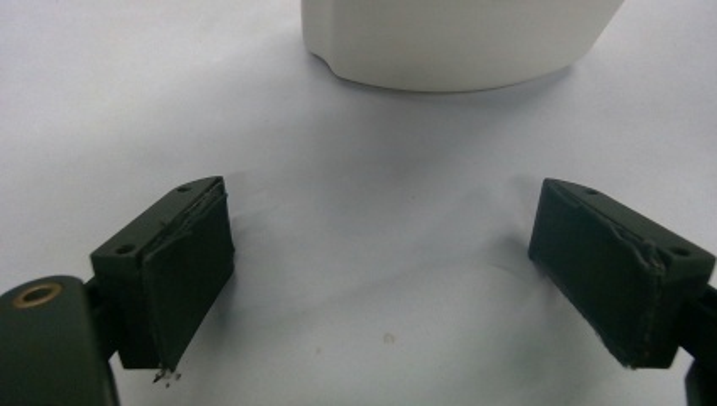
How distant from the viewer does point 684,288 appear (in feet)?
0.198

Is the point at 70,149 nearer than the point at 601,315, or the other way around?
the point at 601,315

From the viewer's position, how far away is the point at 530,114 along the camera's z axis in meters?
0.123

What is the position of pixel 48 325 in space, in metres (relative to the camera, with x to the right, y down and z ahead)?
(-0.046, 0.018, 0.054)

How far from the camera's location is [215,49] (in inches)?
5.22

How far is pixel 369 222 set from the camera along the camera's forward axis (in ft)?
0.350

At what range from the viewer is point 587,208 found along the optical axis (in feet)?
0.246

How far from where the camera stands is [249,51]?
0.435ft

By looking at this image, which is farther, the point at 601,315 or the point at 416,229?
the point at 416,229

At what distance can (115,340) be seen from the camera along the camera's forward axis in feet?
0.206

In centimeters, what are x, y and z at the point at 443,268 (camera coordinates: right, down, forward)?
(2.3, 1.8, 10.1)

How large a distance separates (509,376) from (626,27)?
0.453 ft

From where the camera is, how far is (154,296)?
6.3cm

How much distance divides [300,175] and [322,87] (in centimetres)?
3.5

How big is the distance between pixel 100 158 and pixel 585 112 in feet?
0.521

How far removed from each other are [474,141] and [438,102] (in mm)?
18

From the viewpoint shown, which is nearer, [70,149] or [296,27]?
[70,149]
